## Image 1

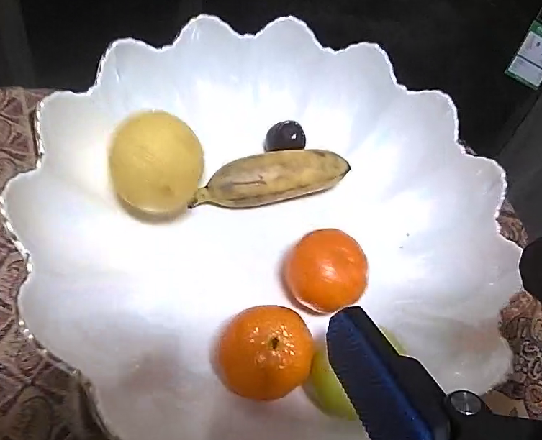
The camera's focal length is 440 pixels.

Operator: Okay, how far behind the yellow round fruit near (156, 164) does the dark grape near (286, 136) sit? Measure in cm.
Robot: Measured from the camera, the dark grape near (286, 136) sits behind the yellow round fruit near (156, 164) by 6.9 centimetres.
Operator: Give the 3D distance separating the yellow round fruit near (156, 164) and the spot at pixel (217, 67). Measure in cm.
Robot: A string stretched from the yellow round fruit near (156, 164) to the spot at pixel (217, 67) would measure 10.4 centimetres.
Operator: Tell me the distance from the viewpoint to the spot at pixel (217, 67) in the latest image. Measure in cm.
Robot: From the lens, the spot at pixel (217, 67) in the latest image is about 28.6 centimetres away.
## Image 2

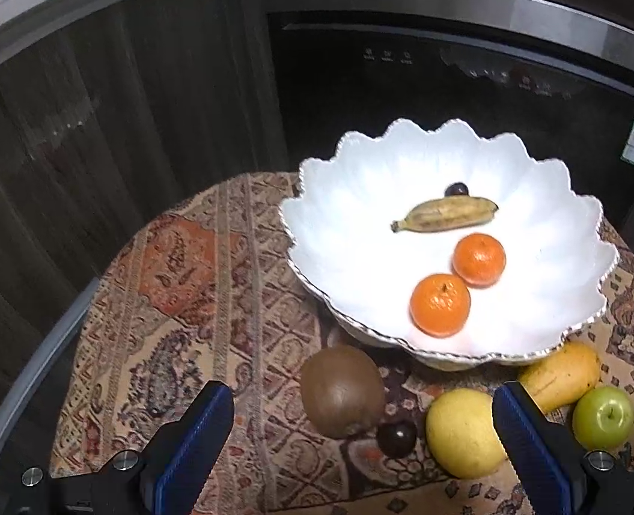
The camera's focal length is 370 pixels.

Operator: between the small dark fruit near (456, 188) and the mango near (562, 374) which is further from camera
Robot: Of the small dark fruit near (456, 188) and the mango near (562, 374), the more distant from the viewpoint is the small dark fruit.
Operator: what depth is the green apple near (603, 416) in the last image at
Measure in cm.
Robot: The depth at the green apple near (603, 416) in the last image is 17.2 centimetres.
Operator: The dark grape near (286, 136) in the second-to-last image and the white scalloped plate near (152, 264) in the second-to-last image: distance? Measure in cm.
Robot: The distance separating the dark grape near (286, 136) in the second-to-last image and the white scalloped plate near (152, 264) in the second-to-last image is roughly 11.9 centimetres.
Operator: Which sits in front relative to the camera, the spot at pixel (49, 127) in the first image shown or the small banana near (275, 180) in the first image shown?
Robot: Of the spot at pixel (49, 127) in the first image shown and the small banana near (275, 180) in the first image shown, the one in front from the camera's view is the spot at pixel (49, 127) in the first image shown.
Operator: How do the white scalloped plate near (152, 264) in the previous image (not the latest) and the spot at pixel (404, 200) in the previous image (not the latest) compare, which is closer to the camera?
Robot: Comparing how far the white scalloped plate near (152, 264) in the previous image (not the latest) and the spot at pixel (404, 200) in the previous image (not the latest) are from the camera, the nearer is the white scalloped plate near (152, 264) in the previous image (not the latest).
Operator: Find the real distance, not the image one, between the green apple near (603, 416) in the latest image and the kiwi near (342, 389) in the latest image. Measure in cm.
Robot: The Euclidean distance from the green apple near (603, 416) in the latest image to the kiwi near (342, 389) in the latest image measures 17.8 centimetres.
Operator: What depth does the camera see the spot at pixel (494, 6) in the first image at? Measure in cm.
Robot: The depth of the spot at pixel (494, 6) in the first image is 33.4 centimetres.
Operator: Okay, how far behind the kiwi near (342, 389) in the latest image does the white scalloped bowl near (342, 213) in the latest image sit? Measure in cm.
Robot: The extra depth of the white scalloped bowl near (342, 213) in the latest image over the kiwi near (342, 389) in the latest image is 13.8 centimetres.
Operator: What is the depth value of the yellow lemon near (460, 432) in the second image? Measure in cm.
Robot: In camera coordinates, the yellow lemon near (460, 432) in the second image has a depth of 18.4 centimetres.
